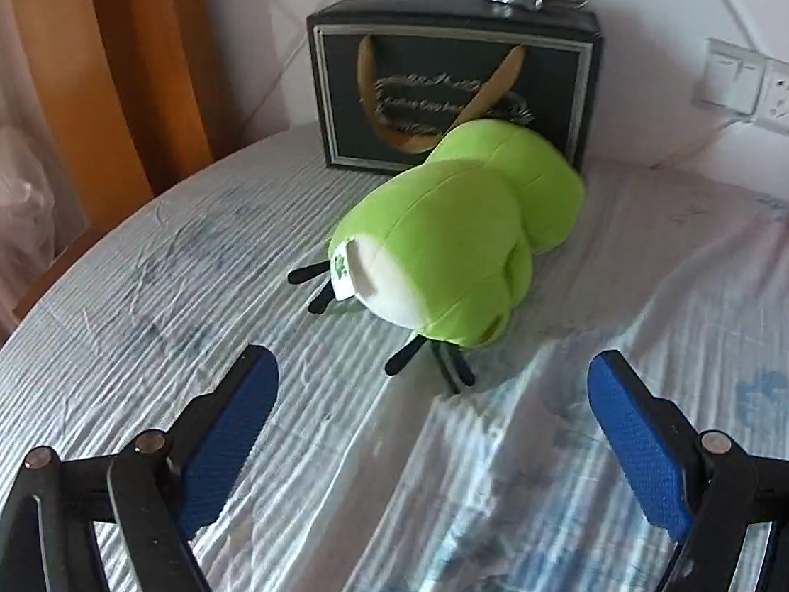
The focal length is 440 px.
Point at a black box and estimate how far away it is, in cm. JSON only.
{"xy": [439, 46], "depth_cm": 36.8}
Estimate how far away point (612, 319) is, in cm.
32.1
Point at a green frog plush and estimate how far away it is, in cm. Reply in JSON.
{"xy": [436, 250], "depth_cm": 26.5}
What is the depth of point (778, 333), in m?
0.292
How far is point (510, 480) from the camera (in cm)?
23.0
